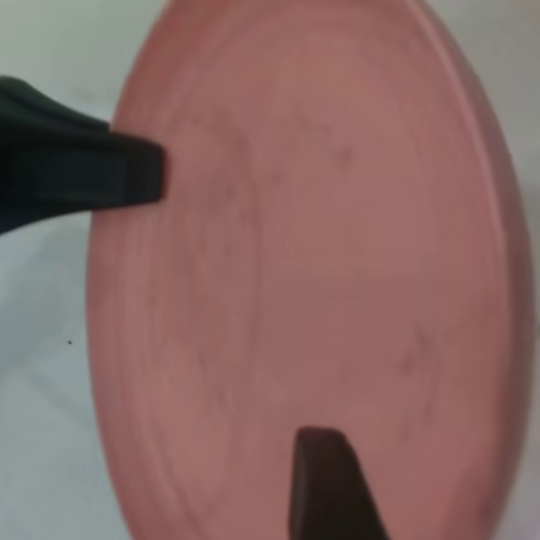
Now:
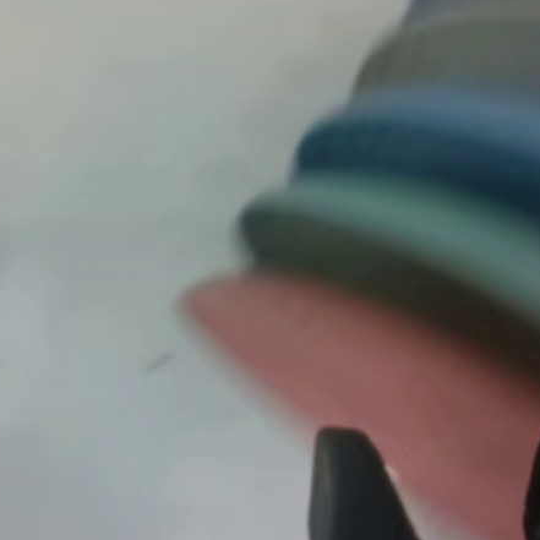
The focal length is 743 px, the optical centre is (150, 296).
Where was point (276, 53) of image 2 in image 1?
out of view
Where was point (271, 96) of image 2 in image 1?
out of view
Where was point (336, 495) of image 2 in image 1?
on the gripper
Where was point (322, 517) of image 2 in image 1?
on the gripper
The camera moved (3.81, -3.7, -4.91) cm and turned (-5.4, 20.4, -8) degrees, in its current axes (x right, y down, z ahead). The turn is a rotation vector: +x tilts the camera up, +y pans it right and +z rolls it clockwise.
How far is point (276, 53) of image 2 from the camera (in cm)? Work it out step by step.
In image 1: out of view, so can't triangulate
Depth by eye ≈ 42.6 cm
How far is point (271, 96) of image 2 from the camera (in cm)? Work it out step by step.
In image 1: out of view, so can't triangulate
Depth by eye ≈ 41.9 cm
